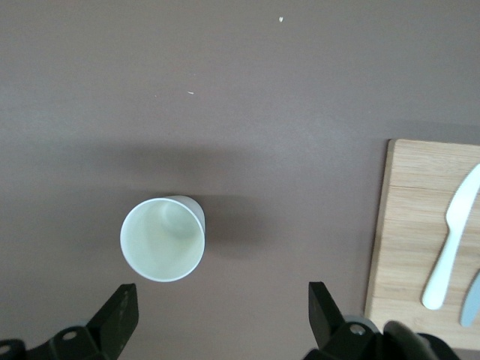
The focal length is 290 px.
side offset the cup at <162, 234> - Left 8 centimetres
the cup at <162, 234> distance along gripper axis - 16 centimetres
